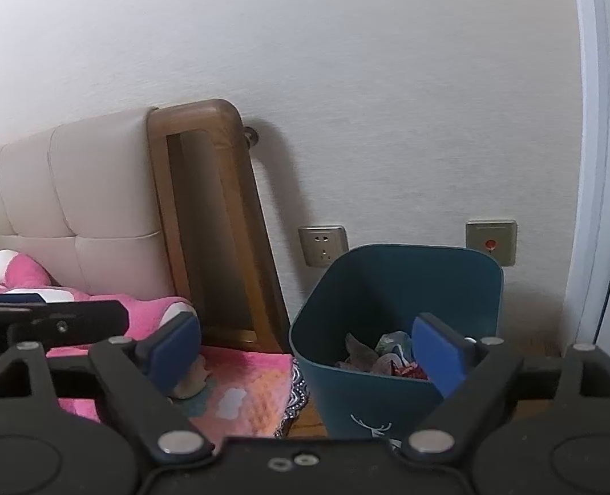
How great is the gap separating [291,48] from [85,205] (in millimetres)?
482

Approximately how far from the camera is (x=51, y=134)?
71.7 cm

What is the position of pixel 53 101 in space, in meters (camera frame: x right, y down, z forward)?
(-0.541, -0.305, 0.748)

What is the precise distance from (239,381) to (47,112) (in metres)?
0.704

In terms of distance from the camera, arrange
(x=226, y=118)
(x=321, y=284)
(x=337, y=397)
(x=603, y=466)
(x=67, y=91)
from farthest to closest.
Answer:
(x=67, y=91)
(x=226, y=118)
(x=321, y=284)
(x=337, y=397)
(x=603, y=466)

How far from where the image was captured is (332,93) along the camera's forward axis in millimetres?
600

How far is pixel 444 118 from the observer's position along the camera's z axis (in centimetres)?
57.2

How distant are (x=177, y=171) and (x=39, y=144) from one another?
0.347 m

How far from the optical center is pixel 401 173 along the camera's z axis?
2.100ft

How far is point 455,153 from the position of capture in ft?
1.960

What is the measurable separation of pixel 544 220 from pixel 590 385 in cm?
63.2

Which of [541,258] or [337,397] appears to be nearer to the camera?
[337,397]

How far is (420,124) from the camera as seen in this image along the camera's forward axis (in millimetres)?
588

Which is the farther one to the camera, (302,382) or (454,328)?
(302,382)

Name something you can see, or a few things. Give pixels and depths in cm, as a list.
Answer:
- bin (397,312): 60.2 cm

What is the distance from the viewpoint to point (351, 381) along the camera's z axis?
1.292 feet

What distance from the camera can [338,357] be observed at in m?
0.544

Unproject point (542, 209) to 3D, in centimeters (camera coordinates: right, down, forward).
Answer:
(38.4, -5.7, 60.0)
